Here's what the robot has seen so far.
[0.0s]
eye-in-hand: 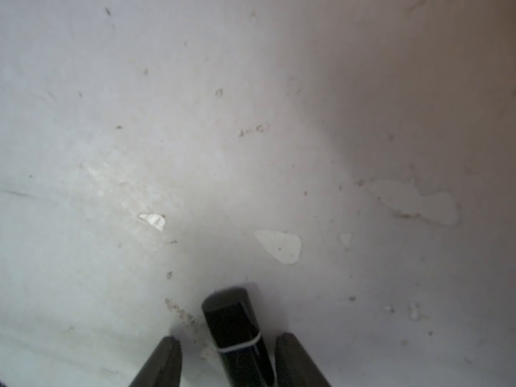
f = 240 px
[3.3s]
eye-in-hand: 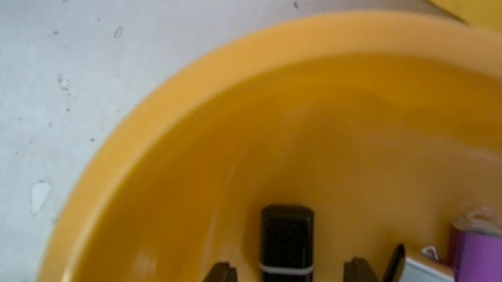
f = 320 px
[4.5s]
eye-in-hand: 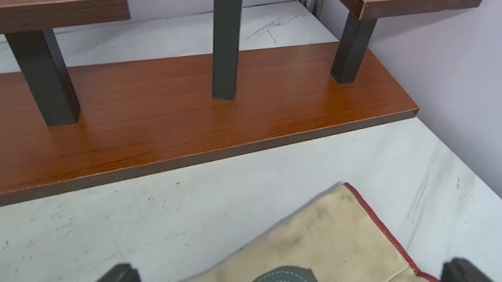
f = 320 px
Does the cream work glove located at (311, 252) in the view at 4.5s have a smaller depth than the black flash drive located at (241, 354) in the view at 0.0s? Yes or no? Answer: no
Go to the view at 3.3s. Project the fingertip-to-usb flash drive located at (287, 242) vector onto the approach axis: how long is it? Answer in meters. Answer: 0.007 m
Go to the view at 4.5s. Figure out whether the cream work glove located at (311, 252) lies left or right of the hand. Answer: right
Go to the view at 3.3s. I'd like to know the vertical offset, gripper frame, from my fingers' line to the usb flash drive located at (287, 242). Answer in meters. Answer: up by 0.006 m
